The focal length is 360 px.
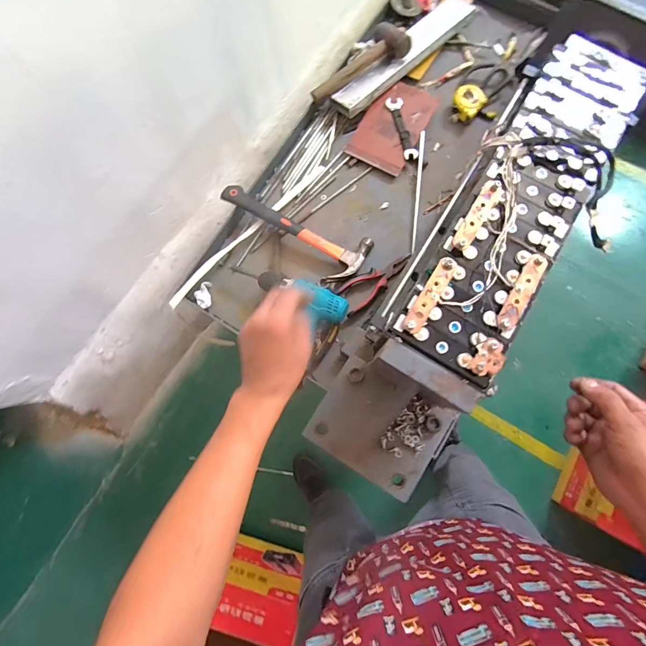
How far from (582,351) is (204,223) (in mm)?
1545

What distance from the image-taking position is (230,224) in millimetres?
808

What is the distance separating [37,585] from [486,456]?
160.8cm

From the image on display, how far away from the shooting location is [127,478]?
137.4 centimetres

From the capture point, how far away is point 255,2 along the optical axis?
1.047m

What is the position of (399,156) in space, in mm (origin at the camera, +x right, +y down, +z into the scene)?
(171, -370, 792)

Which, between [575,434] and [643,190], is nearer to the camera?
[575,434]

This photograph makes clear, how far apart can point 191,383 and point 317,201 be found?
0.934m

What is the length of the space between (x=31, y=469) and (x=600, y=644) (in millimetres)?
1814

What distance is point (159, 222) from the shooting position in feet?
4.144

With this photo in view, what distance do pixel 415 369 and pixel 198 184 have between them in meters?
1.138

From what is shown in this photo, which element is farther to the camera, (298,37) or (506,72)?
(298,37)

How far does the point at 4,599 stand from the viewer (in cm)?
134.9

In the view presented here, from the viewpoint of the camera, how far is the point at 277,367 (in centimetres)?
39.9

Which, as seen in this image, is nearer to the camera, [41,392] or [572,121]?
[572,121]

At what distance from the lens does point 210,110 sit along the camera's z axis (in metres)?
1.127

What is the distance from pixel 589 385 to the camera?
1.303ft

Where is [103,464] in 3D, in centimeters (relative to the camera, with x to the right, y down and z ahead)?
(-86.4, 56.0, 149.5)

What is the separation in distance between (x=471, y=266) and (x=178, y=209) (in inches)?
44.32

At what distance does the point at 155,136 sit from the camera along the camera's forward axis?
1.071 metres

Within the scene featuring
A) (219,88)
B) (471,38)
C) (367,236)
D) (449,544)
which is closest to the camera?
(449,544)

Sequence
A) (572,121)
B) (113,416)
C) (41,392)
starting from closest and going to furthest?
(572,121) < (41,392) < (113,416)

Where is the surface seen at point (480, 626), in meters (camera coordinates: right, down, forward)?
(0.101, 0.193, 0.232)
